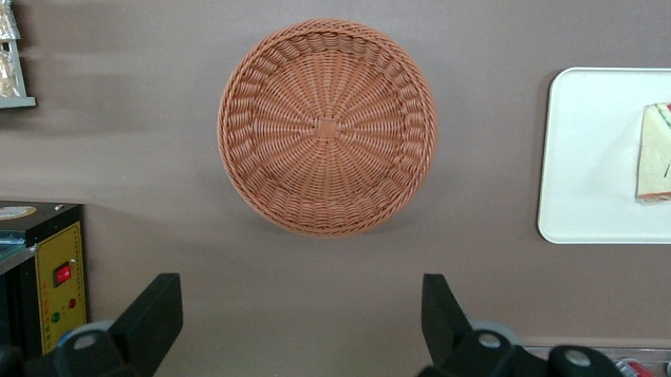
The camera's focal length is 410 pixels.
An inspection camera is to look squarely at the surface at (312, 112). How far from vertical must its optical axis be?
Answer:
around 3°
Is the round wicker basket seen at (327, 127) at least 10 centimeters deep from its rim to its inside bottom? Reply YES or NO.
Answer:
NO
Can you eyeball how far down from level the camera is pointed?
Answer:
around 76°
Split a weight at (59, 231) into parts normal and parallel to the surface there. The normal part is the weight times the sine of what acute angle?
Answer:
around 0°
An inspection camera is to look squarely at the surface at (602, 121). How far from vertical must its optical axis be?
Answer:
around 1°
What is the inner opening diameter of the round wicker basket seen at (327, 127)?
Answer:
around 27 centimeters
